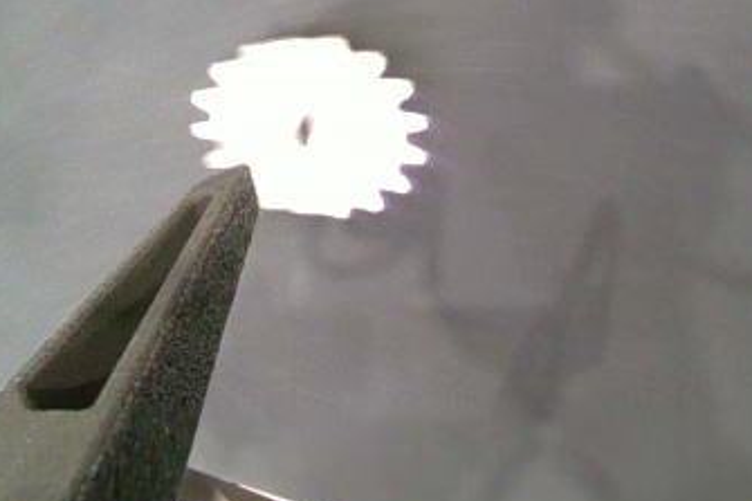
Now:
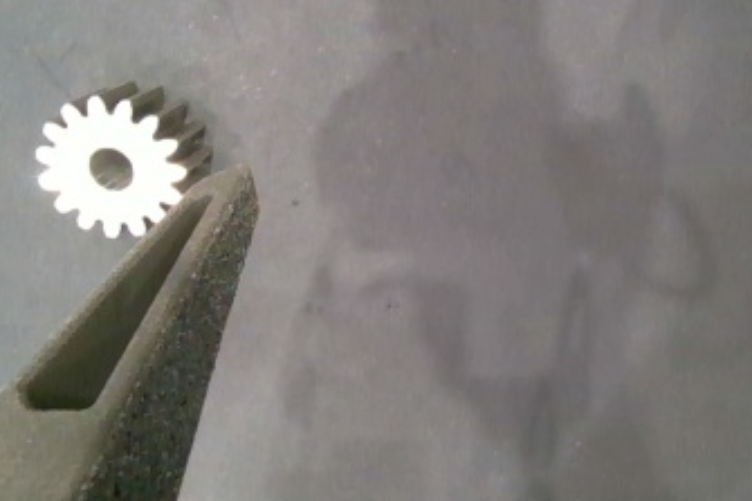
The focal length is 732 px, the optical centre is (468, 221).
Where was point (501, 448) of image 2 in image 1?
[621, 500]
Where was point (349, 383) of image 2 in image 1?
[478, 404]
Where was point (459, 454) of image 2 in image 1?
[572, 498]
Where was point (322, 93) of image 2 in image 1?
[557, 83]
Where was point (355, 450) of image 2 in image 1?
[461, 472]
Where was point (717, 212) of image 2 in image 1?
out of view
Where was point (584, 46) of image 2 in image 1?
out of view
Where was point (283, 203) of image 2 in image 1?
[469, 199]
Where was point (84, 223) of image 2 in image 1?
hidden
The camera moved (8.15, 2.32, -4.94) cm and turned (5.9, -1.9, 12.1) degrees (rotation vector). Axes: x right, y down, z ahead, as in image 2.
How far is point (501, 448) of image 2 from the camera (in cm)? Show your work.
Same point in image 1: (621, 500)
Lens distortion: small
Corrected for the turn = (621, 500) rotated by (-5.9, 1.9, -12.1) degrees = (720, 549)
Parallax in x = 720 - 501 = 219 px
Pixels from centre = 720 - 468 = 252 px
Depth = (focal length · move right - pixels from centre · move ahead) / parallax = (732 · 8.15 - 252 · (-4.94)) / 219 = (5965.8 - (-1244.88)) / 219 = 7210.68 / 219 = 32.9 cm
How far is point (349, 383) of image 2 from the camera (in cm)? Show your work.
Same point in image 1: (478, 404)
Lens distortion: small
Corrected for the turn = (478, 404) rotated by (-5.9, 1.9, -12.1) degrees = (550, 477)
Parallax in x = 550 - 349 = 201 px
Pixels from centre = 550 - 468 = 82 px
Depth = (focal length · move right - pixels from centre · move ahead) / parallax = (732 · 8.15 - 82 · (-4.94)) / 201 = (5965.8 - (-405.08)) / 201 = 6370.88 / 201 = 31.7 cm
